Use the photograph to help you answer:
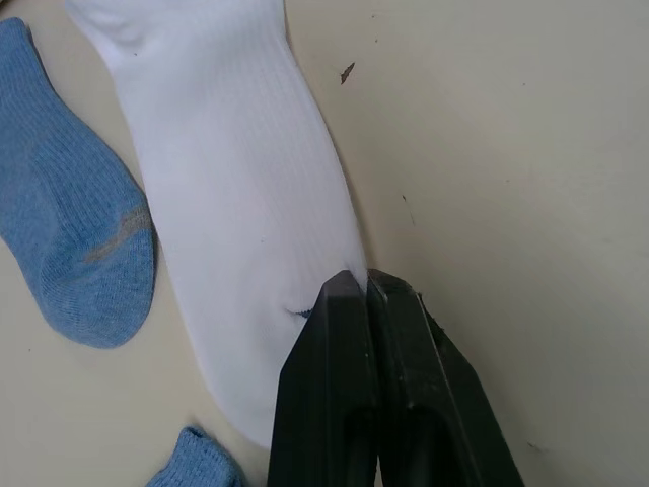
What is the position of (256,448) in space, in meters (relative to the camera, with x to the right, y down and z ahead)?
(-0.023, 0.068, 0.131)

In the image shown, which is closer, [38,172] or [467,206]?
[467,206]

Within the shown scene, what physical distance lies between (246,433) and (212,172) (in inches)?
3.34

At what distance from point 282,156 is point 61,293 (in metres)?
0.123

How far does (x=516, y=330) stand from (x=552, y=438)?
0.085ft

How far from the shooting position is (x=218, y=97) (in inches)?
4.90

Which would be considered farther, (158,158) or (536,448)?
(158,158)

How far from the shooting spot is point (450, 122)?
112mm

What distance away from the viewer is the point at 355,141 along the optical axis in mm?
118

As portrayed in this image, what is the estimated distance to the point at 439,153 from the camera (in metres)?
0.112

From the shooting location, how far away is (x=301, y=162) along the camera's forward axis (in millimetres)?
112

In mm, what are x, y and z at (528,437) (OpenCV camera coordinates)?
(49, 47, 95)

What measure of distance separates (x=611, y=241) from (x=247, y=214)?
0.093m

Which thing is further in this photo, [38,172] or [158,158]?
[38,172]

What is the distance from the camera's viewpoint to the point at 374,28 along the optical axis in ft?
0.408

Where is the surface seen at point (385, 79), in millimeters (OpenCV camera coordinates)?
(18, -49, 120)

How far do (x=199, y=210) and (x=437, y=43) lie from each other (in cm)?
8.8

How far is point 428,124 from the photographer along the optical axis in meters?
0.114

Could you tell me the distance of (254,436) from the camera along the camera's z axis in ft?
0.420

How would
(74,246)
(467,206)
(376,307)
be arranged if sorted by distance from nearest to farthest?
(376,307) → (467,206) → (74,246)

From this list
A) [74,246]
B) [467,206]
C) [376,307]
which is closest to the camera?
[376,307]

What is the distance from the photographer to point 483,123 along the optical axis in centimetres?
10.8

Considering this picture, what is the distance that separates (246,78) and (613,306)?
115 millimetres
